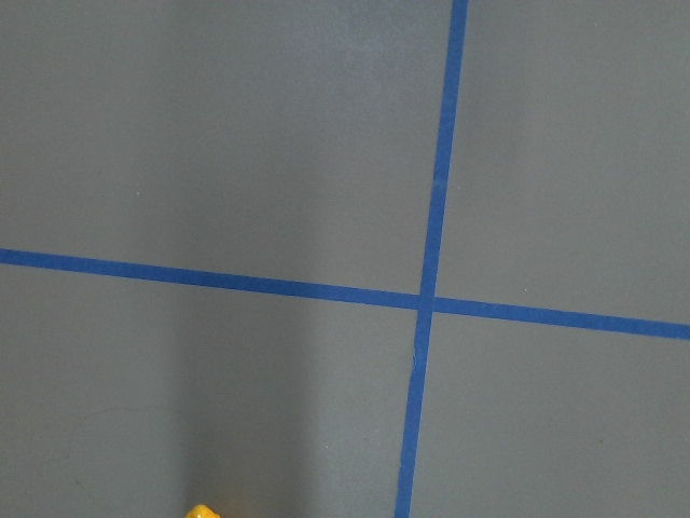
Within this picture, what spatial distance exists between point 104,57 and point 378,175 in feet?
0.647

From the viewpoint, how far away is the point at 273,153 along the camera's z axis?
0.328 m

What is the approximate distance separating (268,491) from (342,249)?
0.170 meters

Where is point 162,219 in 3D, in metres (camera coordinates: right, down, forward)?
(-0.121, -0.025, 0.330)

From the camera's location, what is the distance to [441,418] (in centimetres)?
33.1

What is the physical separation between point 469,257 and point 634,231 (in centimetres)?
10.9

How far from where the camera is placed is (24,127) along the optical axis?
12.96 inches

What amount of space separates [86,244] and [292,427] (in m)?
0.184

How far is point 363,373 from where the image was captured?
331 millimetres

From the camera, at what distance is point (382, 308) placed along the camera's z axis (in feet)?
1.082

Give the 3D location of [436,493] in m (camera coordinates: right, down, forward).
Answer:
(0.061, 0.158, 0.333)

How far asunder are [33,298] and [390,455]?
26.1 centimetres

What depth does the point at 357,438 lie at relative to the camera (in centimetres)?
33.3

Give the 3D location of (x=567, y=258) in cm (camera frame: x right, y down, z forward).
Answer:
(14.6, 0.1, 32.7)

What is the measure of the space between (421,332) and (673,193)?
0.188 meters

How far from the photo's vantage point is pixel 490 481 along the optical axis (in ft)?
1.090

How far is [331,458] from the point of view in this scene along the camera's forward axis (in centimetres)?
33.3

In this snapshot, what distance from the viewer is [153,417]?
13.17 inches
